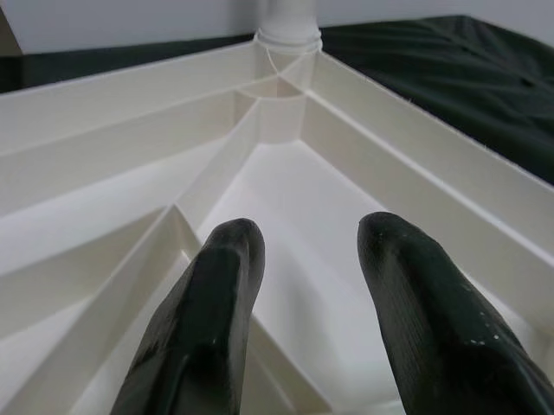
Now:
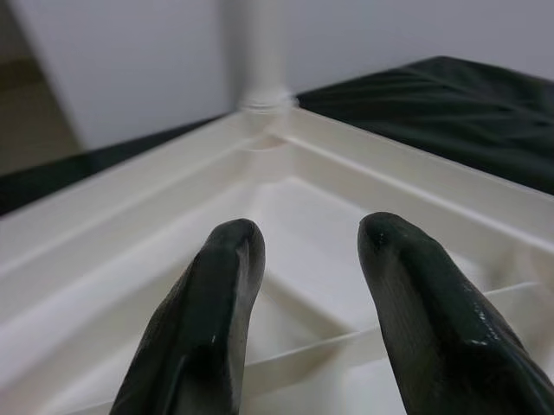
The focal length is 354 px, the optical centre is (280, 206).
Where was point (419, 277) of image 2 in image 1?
on the gripper
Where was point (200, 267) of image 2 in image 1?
on the gripper
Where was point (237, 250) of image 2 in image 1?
on the gripper
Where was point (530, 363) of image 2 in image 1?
on the gripper
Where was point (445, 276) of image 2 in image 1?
on the gripper
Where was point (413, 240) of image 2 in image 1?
on the gripper
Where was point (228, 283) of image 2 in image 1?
on the gripper
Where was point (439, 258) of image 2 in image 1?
on the gripper
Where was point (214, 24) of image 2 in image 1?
out of view
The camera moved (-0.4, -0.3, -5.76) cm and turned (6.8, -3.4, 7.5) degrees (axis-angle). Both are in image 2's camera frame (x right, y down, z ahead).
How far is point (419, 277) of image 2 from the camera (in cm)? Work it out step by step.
Same point in image 1: it moves with the camera, so can't triangulate
Depth by eye ≈ 6.8 cm
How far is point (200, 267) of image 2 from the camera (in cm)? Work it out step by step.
Same point in image 1: it moves with the camera, so can't triangulate
Depth by eye ≈ 7.0 cm
